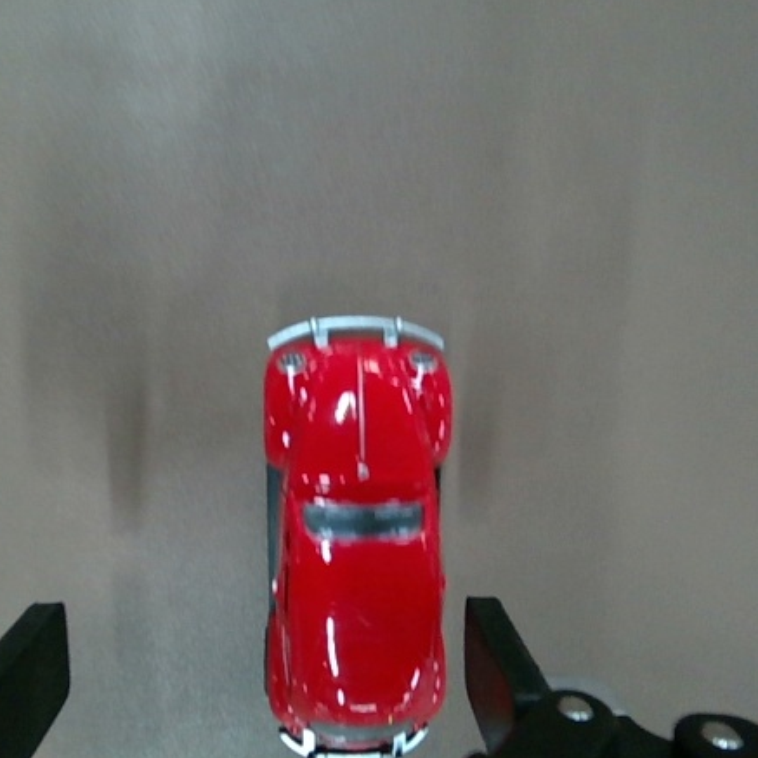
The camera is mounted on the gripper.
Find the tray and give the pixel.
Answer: The camera can't see the tray from here.
